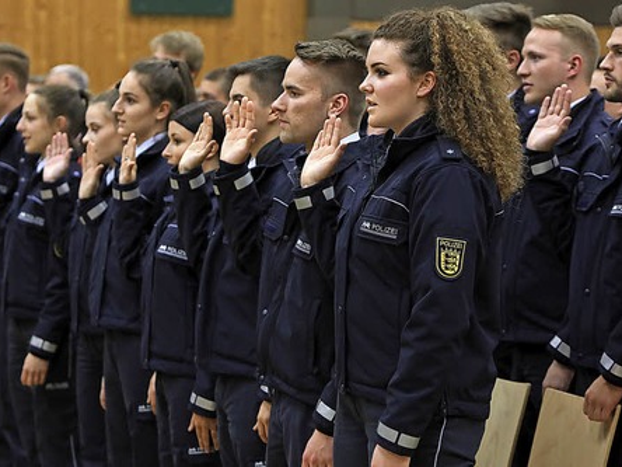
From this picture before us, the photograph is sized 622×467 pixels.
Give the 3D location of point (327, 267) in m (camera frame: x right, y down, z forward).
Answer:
(0.04, 0.08, 6.25)

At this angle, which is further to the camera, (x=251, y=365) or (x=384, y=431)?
(x=251, y=365)

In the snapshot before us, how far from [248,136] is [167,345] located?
1285 millimetres

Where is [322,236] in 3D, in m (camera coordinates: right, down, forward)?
(0.03, 0.01, 6.25)

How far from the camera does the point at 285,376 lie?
658cm

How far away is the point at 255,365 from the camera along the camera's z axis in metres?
7.47

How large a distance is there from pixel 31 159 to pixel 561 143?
3.38 metres

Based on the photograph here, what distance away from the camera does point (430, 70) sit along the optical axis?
5.69 m

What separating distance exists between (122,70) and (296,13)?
58.0 inches

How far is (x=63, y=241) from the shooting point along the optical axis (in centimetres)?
991

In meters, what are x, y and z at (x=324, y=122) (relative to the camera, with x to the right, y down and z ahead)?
(0.04, -0.30, 6.89)

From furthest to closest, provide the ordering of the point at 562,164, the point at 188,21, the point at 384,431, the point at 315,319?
the point at 188,21 → the point at 562,164 → the point at 315,319 → the point at 384,431

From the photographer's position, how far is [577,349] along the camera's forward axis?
7127 millimetres

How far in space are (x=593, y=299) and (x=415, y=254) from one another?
1.70 m

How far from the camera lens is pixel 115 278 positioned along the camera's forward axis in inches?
347

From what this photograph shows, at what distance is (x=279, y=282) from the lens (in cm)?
684

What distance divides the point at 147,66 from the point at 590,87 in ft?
5.80

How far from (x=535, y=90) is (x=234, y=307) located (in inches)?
46.5

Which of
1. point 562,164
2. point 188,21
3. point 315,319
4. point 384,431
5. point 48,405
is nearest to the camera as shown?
point 384,431

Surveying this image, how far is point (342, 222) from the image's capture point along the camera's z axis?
19.5ft

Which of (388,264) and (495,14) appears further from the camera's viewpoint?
(495,14)

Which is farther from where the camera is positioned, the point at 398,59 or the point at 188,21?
the point at 188,21

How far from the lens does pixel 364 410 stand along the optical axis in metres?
5.72
